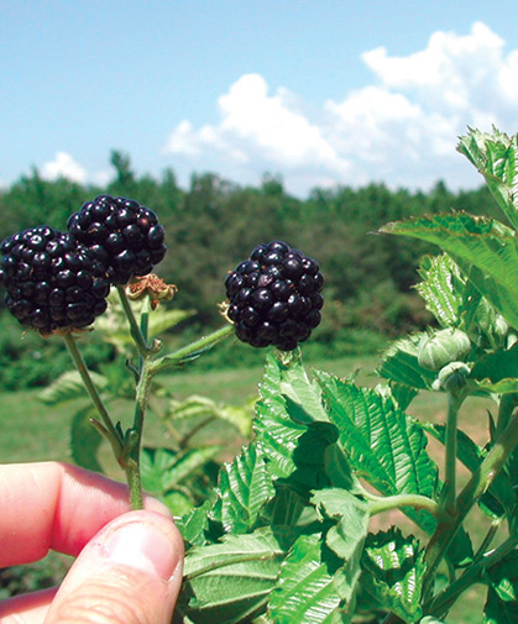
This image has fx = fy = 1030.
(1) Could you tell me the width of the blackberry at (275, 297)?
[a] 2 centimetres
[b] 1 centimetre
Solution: a
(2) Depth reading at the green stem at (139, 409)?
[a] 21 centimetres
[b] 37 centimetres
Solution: a
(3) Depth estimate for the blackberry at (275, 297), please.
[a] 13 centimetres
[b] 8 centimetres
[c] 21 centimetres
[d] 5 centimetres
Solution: c
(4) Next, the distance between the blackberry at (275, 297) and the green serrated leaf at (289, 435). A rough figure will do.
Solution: 3 centimetres
